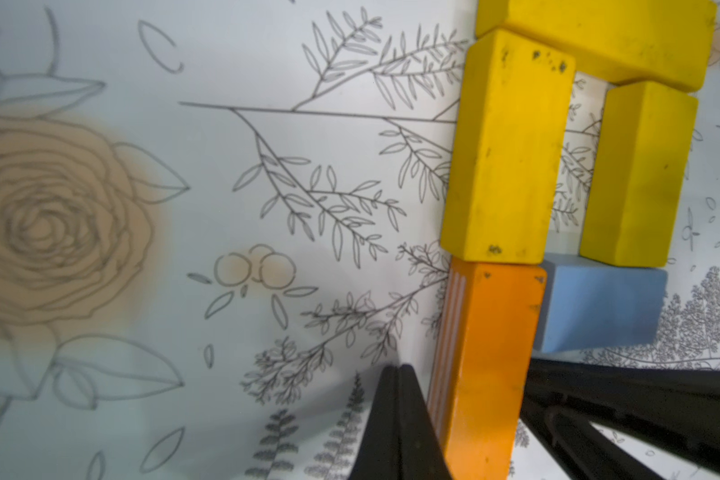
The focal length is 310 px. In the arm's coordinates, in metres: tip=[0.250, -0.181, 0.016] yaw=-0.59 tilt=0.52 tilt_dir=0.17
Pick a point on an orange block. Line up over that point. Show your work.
Orange block: pixel (486, 360)
Spot straight below the gripper: (390, 376)
Offset right in the image ~ 0.023 m
Offset up in the image ~ 0.008 m
Image right, in the arm's axes = (cos(yaw), sin(yaw)) = (cos(-0.59), sin(-0.59)) = (0.831, -0.556)
Image up, in the arm's axes = (-sin(yaw), cos(yaw)) = (0.556, 0.831)
Move = offset right * image right + offset up * image up = 0.023 * (0.831, -0.556) + 0.008 * (0.556, 0.831) = (0.024, -0.006) m
Goal = tip + move = (0.250, -0.181) + (0.024, -0.006) = (0.274, -0.187) m
Length of the move = sqrt(0.024**2 + (-0.006)**2) = 0.025 m
Lined up already (within 0.02 m)? 0.025 >= 0.02, so no
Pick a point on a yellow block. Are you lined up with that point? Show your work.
Yellow block: pixel (505, 148)
Spot straight below the gripper: (390, 376)
Offset right in the image ~ 0.027 m
Offset up in the image ~ 0.066 m
Image right, in the arm's axes = (cos(yaw), sin(yaw)) = (cos(-0.59), sin(-0.59)) = (0.831, -0.556)
Image up, in the arm's axes = (-sin(yaw), cos(yaw)) = (0.556, 0.831)
Move = offset right * image right + offset up * image up = 0.027 * (0.831, -0.556) + 0.066 * (0.556, 0.831) = (0.059, 0.040) m
Goal = tip + move = (0.250, -0.181) + (0.059, 0.040) = (0.309, -0.141) m
Length of the move = sqrt(0.059**2 + 0.040**2) = 0.071 m
Lined up (within 0.02 m)? 0.071 >= 0.02, so no
